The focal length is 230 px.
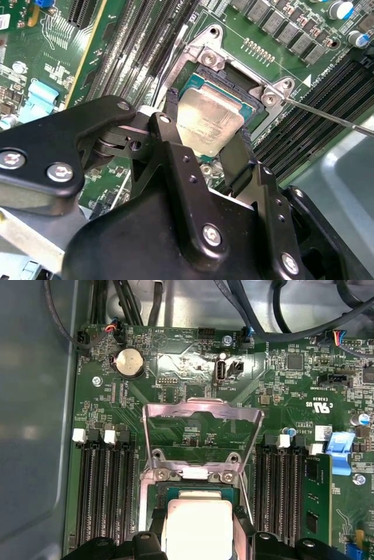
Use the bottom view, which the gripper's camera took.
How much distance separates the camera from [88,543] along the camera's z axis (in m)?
0.099

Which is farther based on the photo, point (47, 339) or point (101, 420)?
point (101, 420)

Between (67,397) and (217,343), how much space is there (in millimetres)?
115

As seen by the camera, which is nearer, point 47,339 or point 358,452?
point 47,339

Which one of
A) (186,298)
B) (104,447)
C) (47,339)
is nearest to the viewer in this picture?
(47,339)

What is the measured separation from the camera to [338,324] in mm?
166

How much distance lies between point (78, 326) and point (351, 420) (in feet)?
0.702

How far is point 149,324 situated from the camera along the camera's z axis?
18.7cm

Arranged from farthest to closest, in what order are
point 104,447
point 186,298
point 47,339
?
1. point 186,298
2. point 104,447
3. point 47,339

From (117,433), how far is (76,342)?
0.218 ft

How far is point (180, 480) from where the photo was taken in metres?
0.162

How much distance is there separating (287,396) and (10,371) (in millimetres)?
171

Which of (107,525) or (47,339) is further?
(107,525)

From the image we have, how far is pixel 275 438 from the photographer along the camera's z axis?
0.157 meters

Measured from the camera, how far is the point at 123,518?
0.162 m

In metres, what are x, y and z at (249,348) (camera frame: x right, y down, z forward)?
(0.048, -0.055, 0.174)

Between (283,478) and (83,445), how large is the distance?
14.0 cm

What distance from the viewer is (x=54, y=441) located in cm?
15.0

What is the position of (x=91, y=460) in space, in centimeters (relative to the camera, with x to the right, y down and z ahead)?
(-6.6, 2.7, 16.2)

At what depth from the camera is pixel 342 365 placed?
17.3 centimetres

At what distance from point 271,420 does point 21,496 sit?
162mm

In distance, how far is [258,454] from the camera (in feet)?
0.544

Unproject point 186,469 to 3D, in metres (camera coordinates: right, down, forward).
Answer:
(0.000, 0.032, 0.160)
